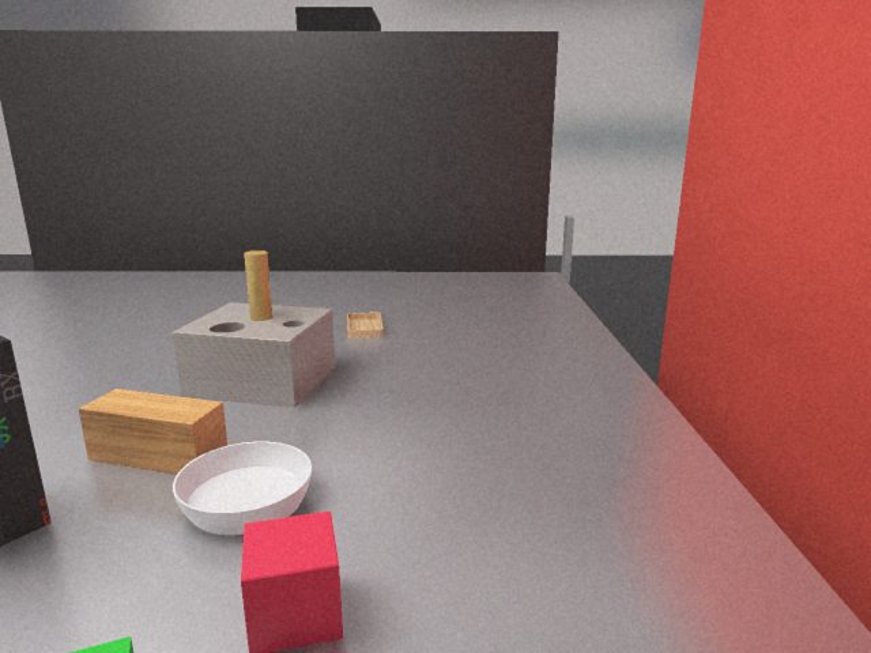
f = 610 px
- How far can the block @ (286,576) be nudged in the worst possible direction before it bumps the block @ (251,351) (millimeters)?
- 231 mm
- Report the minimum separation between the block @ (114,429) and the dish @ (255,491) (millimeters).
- 6 mm
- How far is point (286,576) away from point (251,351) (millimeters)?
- 293 mm
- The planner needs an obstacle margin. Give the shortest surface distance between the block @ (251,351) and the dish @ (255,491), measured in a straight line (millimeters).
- 101 mm
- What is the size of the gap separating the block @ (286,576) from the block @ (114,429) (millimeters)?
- 134 mm
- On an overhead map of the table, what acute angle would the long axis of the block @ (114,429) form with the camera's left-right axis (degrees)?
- 15°
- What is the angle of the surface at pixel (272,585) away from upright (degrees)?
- 0°
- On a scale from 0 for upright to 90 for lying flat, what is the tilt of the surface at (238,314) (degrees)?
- 90°
